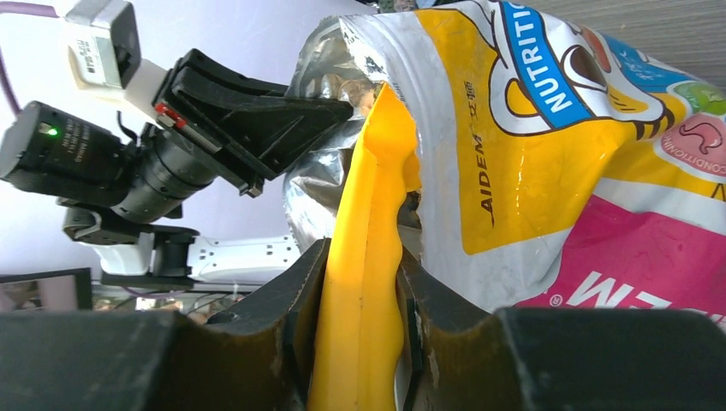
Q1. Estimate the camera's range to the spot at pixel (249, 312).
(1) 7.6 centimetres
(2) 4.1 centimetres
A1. (1)

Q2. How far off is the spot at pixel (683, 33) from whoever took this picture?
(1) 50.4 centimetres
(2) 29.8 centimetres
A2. (2)

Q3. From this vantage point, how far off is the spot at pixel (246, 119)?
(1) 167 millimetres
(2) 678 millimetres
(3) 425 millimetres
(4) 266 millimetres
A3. (4)

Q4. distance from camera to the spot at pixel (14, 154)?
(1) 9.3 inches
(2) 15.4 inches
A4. (1)

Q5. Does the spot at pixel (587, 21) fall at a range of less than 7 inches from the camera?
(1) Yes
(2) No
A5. (2)

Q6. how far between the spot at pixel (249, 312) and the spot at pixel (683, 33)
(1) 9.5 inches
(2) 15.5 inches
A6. (2)

